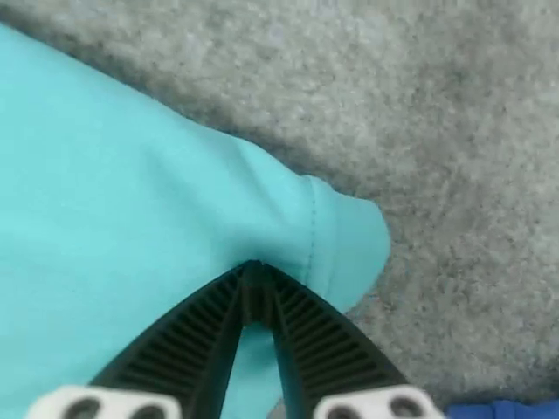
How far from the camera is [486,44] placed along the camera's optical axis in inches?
5.48

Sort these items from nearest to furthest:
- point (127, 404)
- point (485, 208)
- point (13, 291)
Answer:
point (127, 404), point (13, 291), point (485, 208)

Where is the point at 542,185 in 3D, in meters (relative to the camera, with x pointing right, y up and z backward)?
(0.098, 0.009, -0.153)

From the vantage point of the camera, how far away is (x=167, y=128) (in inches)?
4.58

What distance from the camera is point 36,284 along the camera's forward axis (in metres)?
0.12

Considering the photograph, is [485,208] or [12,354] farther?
[485,208]

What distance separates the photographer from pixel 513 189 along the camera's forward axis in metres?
0.15

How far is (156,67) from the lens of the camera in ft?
0.40

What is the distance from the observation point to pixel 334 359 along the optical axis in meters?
0.09

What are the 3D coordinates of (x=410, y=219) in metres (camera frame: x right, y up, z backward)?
(0.044, -0.003, -0.144)

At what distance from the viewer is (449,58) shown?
5.41 inches

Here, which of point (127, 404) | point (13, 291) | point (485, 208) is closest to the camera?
point (127, 404)

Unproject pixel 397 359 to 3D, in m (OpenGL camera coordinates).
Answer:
(0.042, -0.058, -0.152)

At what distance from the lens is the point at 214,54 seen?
0.408 ft

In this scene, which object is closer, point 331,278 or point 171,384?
point 171,384

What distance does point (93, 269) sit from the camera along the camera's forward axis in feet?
0.40

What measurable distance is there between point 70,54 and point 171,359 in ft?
0.30

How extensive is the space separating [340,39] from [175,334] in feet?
0.34

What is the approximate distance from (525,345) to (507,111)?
0.10 meters

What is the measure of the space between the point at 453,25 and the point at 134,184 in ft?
0.39

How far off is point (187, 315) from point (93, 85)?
0.07 meters
